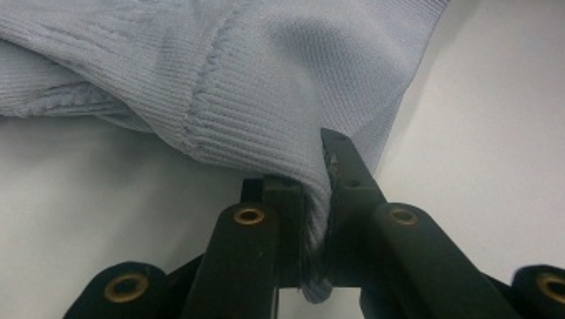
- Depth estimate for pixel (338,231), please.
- That's 8.1 centimetres.
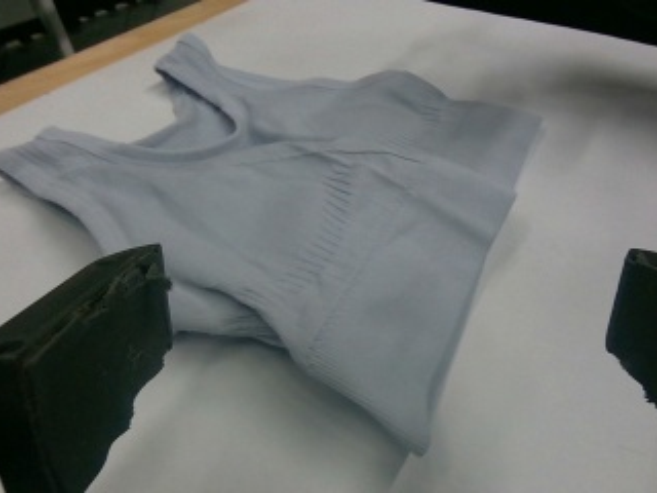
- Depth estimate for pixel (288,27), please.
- That's 51.5 centimetres.
